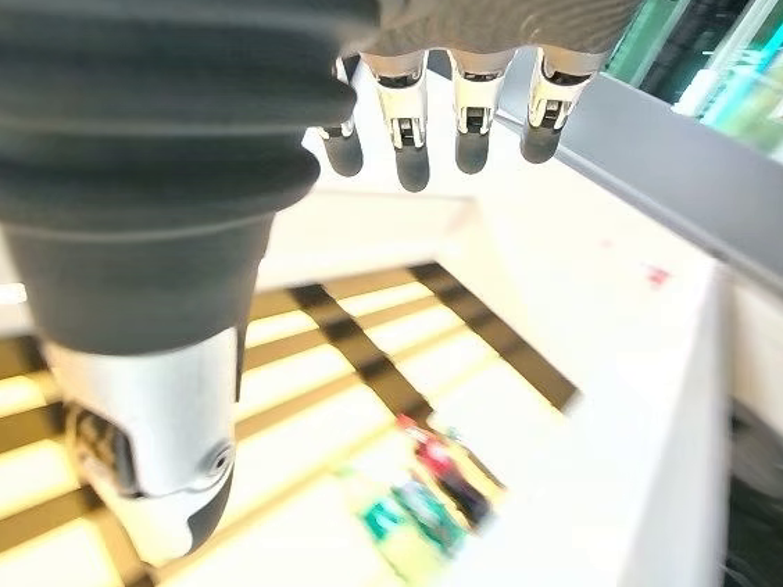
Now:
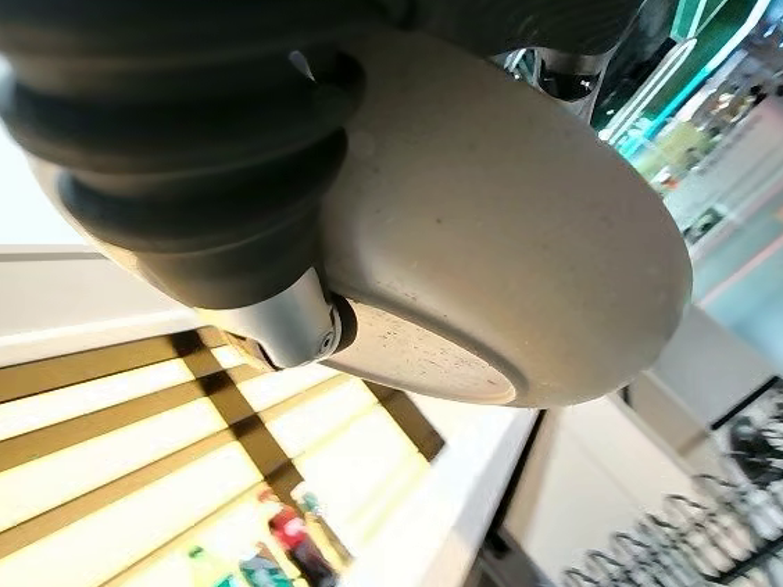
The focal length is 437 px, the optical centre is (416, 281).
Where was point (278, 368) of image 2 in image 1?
moved
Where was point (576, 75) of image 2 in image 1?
on the gripper
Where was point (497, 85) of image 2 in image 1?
moved
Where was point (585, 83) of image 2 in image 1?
on the gripper
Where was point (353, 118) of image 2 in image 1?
moved
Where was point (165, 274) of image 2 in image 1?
moved
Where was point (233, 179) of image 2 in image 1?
on the gripper
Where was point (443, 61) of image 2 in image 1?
moved
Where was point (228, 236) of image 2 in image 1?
on the gripper
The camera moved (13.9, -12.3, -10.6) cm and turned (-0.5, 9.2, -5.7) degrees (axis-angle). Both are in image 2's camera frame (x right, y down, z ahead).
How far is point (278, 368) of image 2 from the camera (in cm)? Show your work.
Same point in image 1: it moved, so can't triangulate
Depth by eye ≈ 11.9 cm
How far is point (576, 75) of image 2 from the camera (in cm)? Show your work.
Same point in image 1: it moves with the camera, so can't triangulate
Depth by eye ≈ 11.2 cm
